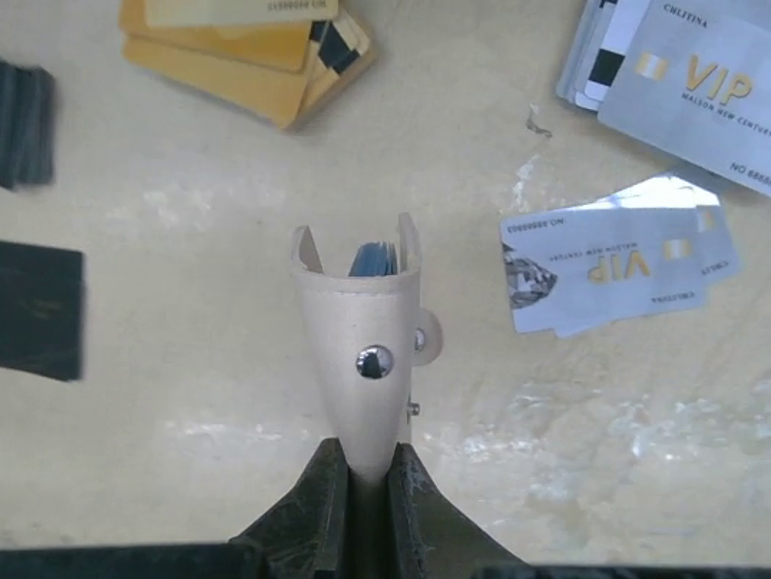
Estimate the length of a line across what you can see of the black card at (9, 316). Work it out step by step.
True span ≈ 6.7 cm
Opposite edges: (3, 365), (19, 244)
Span in pixels = √((19 − 3)² + (365 − 244)²) = 122 px
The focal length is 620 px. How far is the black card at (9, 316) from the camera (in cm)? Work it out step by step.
Depth = focal length × true span / span in pixels = 620 × 6.7 / 122 = 34.0 cm
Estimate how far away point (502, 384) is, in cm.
30.3
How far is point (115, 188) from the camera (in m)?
0.311
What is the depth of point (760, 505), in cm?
29.6
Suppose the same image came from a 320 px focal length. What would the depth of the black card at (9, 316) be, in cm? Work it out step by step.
Depth = focal length × true span / span in pixels = 320 × 6.7 / 122 = 17.6 cm
